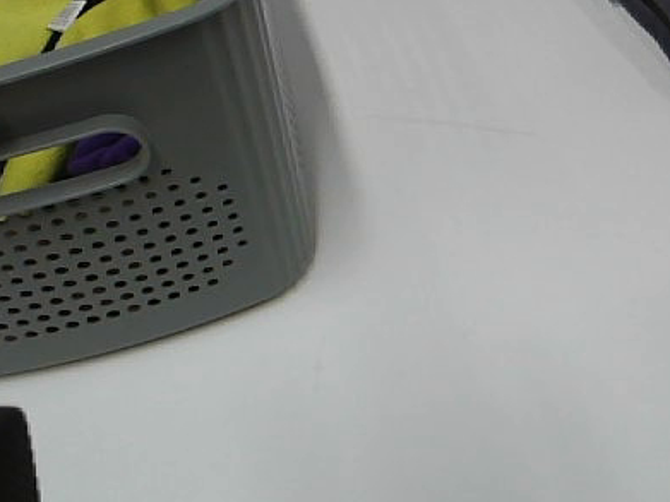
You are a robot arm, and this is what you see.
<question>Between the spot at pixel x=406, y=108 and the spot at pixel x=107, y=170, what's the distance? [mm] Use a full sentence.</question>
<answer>As the crow flies, the spot at pixel x=406, y=108 to the spot at pixel x=107, y=170 is 238mm.</answer>
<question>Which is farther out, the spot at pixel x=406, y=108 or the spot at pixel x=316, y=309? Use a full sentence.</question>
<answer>Comparing how far the spot at pixel x=406, y=108 and the spot at pixel x=316, y=309 are from the camera, the farther is the spot at pixel x=406, y=108.</answer>
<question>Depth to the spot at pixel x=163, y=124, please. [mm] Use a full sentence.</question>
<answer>The distance from the camera to the spot at pixel x=163, y=124 is 329mm.</answer>
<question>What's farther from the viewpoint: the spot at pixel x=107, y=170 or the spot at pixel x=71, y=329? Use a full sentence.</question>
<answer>Between the spot at pixel x=71, y=329 and the spot at pixel x=107, y=170, the one that lies farther from the camera is the spot at pixel x=71, y=329.</answer>
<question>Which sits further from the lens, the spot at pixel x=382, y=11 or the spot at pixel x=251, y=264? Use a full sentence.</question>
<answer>Between the spot at pixel x=251, y=264 and the spot at pixel x=382, y=11, the more distant from the lens is the spot at pixel x=382, y=11.</answer>
